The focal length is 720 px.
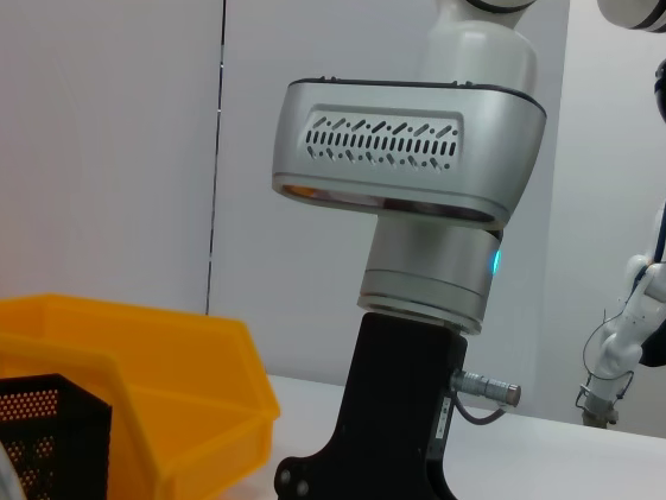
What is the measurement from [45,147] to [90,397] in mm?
328

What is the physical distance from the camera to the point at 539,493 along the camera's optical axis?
563 millimetres

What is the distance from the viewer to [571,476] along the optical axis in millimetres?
603

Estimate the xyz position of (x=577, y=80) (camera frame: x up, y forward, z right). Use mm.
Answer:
(557, 2379, 801)

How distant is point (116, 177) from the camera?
28.07 inches

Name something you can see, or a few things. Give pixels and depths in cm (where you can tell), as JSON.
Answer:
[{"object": "pen holder", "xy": [44, 438], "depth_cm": 32.2}, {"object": "bin", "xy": [126, 369]}]

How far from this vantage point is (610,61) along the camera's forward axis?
2355 millimetres

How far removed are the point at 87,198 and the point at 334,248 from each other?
29.5cm

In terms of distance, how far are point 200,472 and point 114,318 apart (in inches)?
6.97

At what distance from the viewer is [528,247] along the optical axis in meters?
0.798

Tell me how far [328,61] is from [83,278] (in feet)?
1.228

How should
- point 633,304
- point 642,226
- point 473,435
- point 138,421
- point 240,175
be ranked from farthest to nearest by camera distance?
1. point 642,226
2. point 633,304
3. point 240,175
4. point 473,435
5. point 138,421

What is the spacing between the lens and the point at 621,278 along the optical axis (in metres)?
2.372

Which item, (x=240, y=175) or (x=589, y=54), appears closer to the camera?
(x=240, y=175)

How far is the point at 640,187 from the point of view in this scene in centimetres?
234.9

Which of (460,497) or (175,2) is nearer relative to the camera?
(460,497)

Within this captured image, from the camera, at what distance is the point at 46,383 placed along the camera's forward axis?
390mm

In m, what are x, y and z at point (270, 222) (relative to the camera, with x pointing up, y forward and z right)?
(0.033, 0.875, -0.076)
